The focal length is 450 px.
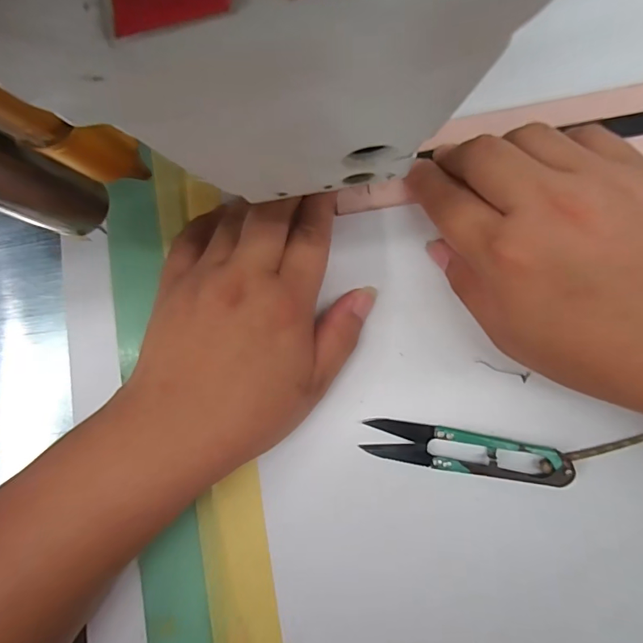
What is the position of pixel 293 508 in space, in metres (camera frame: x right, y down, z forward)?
(-0.016, 0.107, 0.256)

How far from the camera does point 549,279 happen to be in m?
0.174

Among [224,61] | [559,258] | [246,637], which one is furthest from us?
[246,637]

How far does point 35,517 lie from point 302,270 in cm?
16.9

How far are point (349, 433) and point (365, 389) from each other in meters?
0.026

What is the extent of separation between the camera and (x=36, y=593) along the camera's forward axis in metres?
0.199

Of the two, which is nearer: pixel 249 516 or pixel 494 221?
pixel 494 221

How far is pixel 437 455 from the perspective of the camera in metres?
0.242

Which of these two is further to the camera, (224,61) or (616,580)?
(616,580)

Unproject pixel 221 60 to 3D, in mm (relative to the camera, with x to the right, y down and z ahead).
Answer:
(-29, -77, 131)

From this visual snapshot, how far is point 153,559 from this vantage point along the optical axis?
0.265 metres

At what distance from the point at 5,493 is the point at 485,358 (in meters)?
0.252

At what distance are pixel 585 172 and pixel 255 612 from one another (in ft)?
0.914

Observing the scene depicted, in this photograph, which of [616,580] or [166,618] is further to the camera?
[166,618]

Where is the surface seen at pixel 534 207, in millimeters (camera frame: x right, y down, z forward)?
(85, -46, 178)

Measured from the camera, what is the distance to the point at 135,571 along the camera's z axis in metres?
0.267

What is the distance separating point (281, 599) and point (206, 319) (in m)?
0.170

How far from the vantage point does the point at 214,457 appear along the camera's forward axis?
0.679 feet

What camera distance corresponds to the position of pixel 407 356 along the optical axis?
0.248m

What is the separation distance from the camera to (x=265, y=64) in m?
0.139

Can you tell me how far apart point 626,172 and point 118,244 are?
0.262 m

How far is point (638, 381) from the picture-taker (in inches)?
6.81

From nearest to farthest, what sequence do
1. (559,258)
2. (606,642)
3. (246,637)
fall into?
(559,258)
(606,642)
(246,637)
